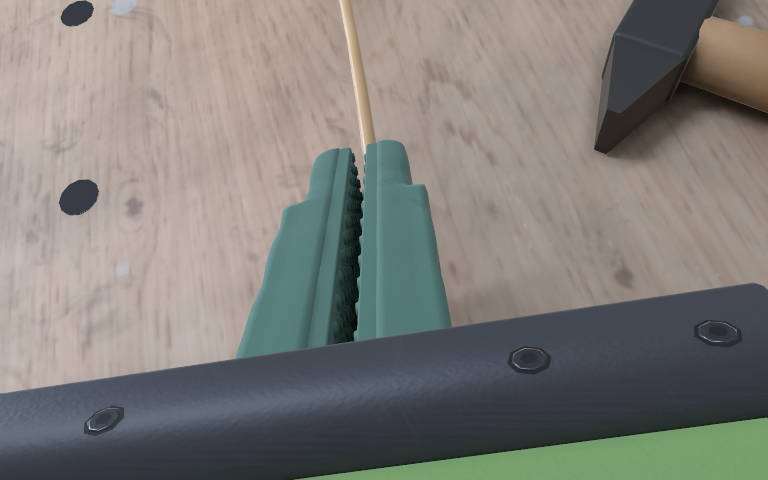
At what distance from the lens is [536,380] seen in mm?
66

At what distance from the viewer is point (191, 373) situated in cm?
7.7

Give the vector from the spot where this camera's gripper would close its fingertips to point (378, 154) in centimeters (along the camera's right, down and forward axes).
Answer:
(0.4, -0.6, -1.8)

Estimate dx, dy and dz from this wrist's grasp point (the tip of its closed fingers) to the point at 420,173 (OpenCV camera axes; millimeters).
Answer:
(21, -10, 73)

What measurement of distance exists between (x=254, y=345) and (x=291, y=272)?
22 millimetres

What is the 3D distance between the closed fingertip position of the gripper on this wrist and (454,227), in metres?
0.070

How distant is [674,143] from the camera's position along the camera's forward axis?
24.7cm

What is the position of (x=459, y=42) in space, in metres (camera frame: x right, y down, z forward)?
(0.035, -0.093, 0.285)

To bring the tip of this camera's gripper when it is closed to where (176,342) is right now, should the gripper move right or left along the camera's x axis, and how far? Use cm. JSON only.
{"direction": "left", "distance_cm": 7.6}

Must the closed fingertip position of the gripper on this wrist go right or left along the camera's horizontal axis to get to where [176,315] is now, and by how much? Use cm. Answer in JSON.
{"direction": "left", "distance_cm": 7.8}

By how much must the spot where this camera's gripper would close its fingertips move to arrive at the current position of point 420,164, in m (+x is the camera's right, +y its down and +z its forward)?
(0.021, -0.015, 0.075)

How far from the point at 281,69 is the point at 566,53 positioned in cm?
13.3

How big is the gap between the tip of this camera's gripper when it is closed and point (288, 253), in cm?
6.5

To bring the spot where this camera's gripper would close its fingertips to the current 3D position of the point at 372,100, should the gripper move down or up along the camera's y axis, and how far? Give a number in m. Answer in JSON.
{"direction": "up", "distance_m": 0.046}

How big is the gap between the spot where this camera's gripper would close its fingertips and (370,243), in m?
0.064

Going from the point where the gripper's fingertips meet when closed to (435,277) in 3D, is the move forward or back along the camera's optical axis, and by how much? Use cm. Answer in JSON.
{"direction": "back", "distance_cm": 7.8}

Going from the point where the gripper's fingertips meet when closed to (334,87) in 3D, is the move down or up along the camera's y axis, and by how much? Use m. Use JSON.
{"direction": "up", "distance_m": 0.054}

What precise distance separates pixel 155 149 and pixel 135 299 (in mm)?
74

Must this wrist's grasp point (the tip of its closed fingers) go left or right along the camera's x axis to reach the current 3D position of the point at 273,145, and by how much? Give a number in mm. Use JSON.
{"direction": "left", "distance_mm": 44}

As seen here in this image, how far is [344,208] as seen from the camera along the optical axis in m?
0.143
